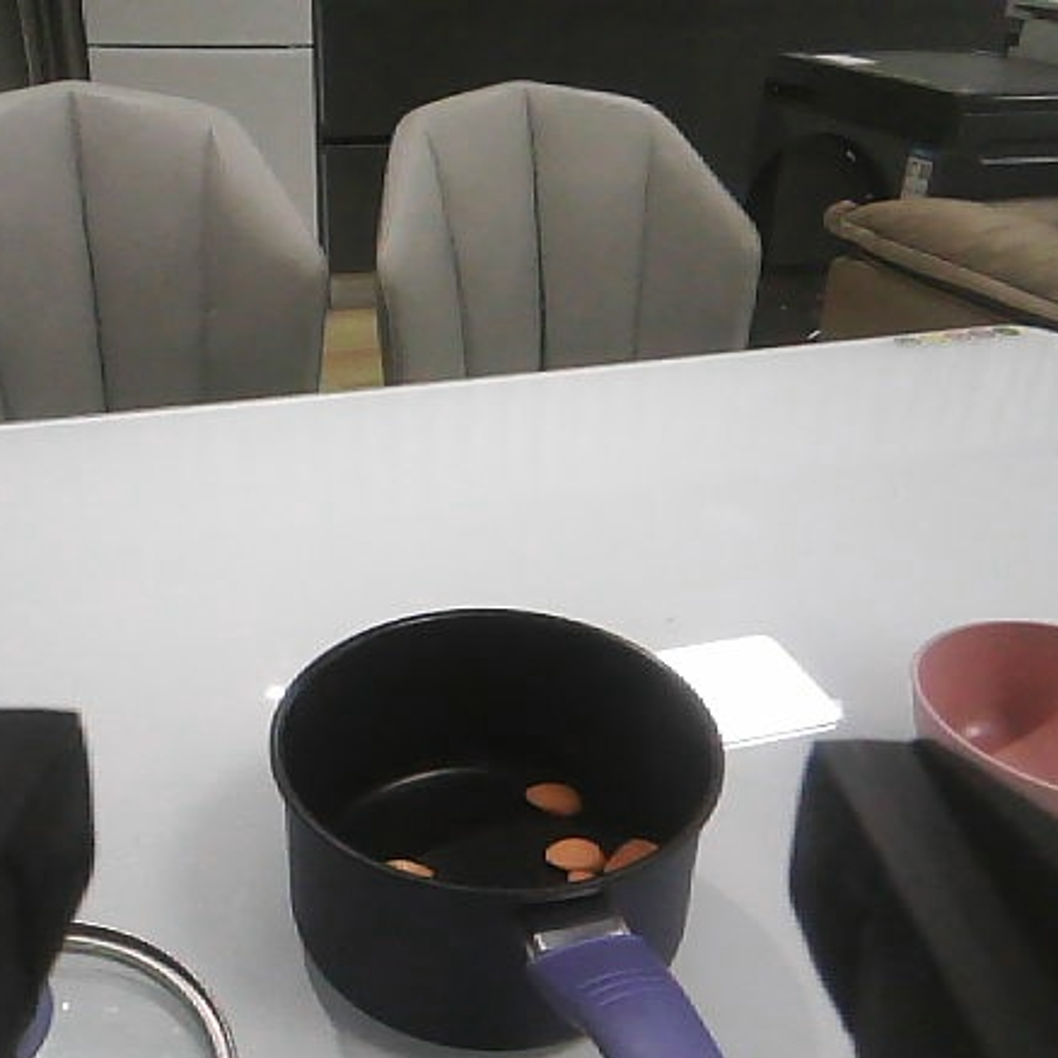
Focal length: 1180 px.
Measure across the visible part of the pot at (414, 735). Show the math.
True size ~ 14.5 cm
Edge pixels: (297, 923), (693, 872)
Apparent size = sqrt((693 - 297)**2 + (923 - 872)**2) = 399 px
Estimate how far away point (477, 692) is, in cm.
52.1
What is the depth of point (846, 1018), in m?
0.096
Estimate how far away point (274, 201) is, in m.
1.290
